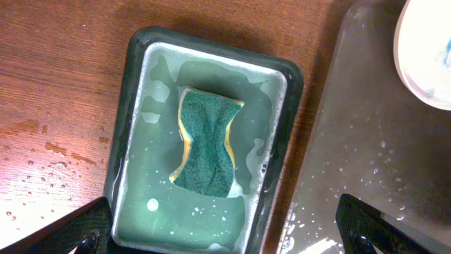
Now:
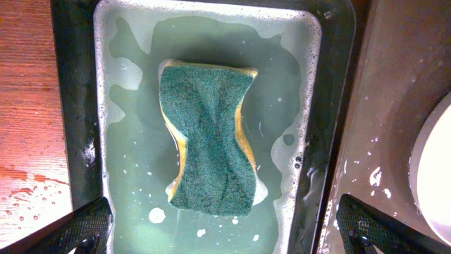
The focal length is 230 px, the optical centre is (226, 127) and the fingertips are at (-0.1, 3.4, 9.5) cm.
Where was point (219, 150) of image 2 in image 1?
[212, 150]
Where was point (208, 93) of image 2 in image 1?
[211, 111]
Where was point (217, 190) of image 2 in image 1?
[207, 177]
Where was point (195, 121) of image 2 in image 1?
[201, 128]
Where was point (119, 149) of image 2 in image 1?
[141, 142]
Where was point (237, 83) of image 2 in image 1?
[231, 108]
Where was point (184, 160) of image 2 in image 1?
[187, 154]
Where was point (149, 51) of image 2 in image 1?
[176, 79]
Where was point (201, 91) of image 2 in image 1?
[207, 109]
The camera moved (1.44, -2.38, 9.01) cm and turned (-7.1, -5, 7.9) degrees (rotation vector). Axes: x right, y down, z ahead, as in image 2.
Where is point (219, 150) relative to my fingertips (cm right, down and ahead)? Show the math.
In image 1: (212, 150)
Lens distortion: small
With the camera's turn undone = (212, 150) rotated by (7.1, 5, -7.9) degrees = (233, 122)
Shift in y = 122 − 150 = -28 px
Pixels from centre = 122 − 127 = -5 px
Depth = (focal length × move down − pixels from centre × move ahead) / shift = (230 × (-2.38) − (-5) × 9.01) / (-28) = (-547.4 − (-45.05)) / (-28) = -502.35 / (-28) = 17.9 cm
Right of the camera = (x − centre x) × depth / focal length = (219 − 226) × 17.9 / 230 = -0.5 cm
Down from the camera = (y − centre y) × depth / focal length = (150 − 127) × 17.9 / 230 = 1.8 cm
Offset = (right, down, depth) − fingertips = (-0.5, 1.8, 17.9) − (-0.1, 3.4, 9.5) = (-0.4, -1.6, 8.4) cm
Between the fingers? no
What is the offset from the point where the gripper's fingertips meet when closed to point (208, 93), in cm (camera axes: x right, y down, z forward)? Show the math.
In image 1: (211, 111)
Lens distortion: small
With the camera's turn undone = (211, 111) rotated by (7.1, 5, -7.9) degrees = (227, 83)
Shift in x = 227 − 208 = 19 px
Pixels from centre = 227 − 226 = 1 px
Depth = (focal length × move right − pixels from centre × move ahead) / shift = (230 × 1.44 − 1 × 9.01) / 19 = (331.2 − 9.01) / 19 = 322.19 / 19 = 17.0 cm
Right of the camera = (x − centre x) × depth / focal length = (208 − 226) × 17.0 / 230 = -1.3 cm
Down from the camera = (y − centre y) × depth / focal length = (93 − 127) × 17.0 / 230 = -2.5 cm
Offset = (right, down, depth) − fingertips = (-1.3, -2.5, 17.0) − (-0.1, 3.4, 9.5) = (-1.2, -5.9, 7.5) cm
Between the fingers? no
